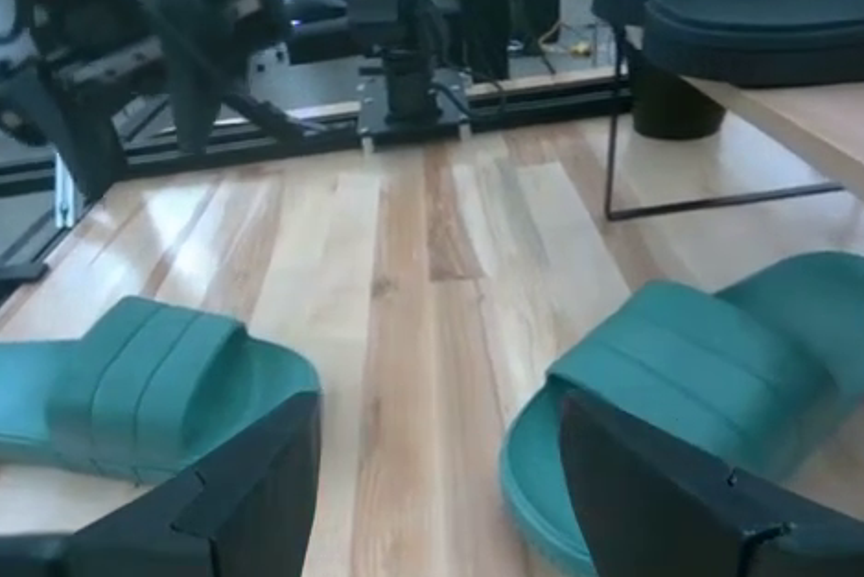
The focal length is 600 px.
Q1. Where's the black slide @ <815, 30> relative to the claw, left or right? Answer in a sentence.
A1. Aligning the TCP with the black slide @ <815, 30> requires a shift to the right.

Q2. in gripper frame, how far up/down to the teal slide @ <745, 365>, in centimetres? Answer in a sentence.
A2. The up/down move of the end effector in its own frame that lines it up with the teal slide @ <745, 365> is 5.1 cm down.

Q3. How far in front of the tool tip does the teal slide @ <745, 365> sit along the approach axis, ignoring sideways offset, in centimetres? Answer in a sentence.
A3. Measured along the approach axis, the fingertips are short of the teal slide @ <745, 365> by 12.5 cm.

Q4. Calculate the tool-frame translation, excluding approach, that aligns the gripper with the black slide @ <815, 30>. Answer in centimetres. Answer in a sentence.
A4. The alignment correction needed for the black slide @ <815, 30> in the end effector's frame is 16.2 cm to the right and 7.8 cm up.

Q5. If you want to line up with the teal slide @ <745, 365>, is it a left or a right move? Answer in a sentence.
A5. The teal slide @ <745, 365> is positioned to the gripper's right.

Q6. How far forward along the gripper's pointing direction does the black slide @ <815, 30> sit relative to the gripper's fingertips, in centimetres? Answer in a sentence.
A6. Ignoring sideways offset, the black slide @ <815, 30> is ahead of the fingertips along the gripper's axis by 16.7 cm.

